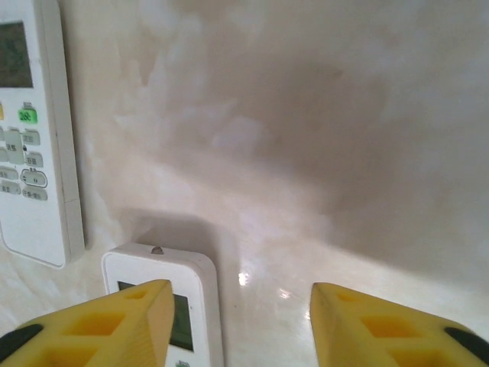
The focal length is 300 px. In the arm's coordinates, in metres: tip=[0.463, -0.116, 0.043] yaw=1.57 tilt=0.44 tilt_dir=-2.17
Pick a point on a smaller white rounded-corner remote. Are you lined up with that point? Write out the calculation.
Smaller white rounded-corner remote: pixel (200, 294)
Going straight down, the gripper lands at: (268, 258)
Gap right in the picture ≈ -0.024 m
Gap up in the picture ≈ -0.014 m
Picture right, in the arm's axes = (cos(yaw), sin(yaw)) = (cos(1.57), sin(1.57)) = (0.001, 1.000)
Picture up, in the arm's axes = (-sin(yaw), cos(yaw)) = (-1.000, 0.001)
Move = gap right × picture right + gap up × picture up = -0.024 × (0.001, 1.000) + (-0.014) × (-1.000, 0.001) = (0.014, -0.024) m
Target = tip + move = (0.463, -0.116) + (0.014, -0.024) = (0.477, -0.140) m
Distance to move = √(0.014² + (-0.024)²) = 0.028 m
Lined up (within 0.02 m)? 0.028 ≥ 0.02, so no
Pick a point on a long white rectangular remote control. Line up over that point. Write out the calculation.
Long white rectangular remote control: pixel (34, 138)
Going straight down, the gripper lands at: (268, 258)
Gap right in the picture ≈ -0.108 m
Gap up in the picture ≈ 0.046 m
Picture right, in the arm's axes = (cos(yaw), sin(yaw)) = (cos(1.57), sin(1.57)) = (0.001, 1.000)
Picture up, in the arm's axes = (-sin(yaw), cos(yaw)) = (-1.000, 0.001)
Move = gap right × picture right + gap up × picture up = -0.108 × (0.001, 1.000) + 0.046 × (-1.000, 0.001) = (-0.046, -0.108) m
Target = tip + move = (0.463, -0.116) + (-0.046, -0.108) = (0.417, -0.224) m
Distance to move = √((-0.046)² + (-0.108)²) = 0.117 m
Already lined up (within 0.02 m)? 0.117 ≥ 0.02, so no
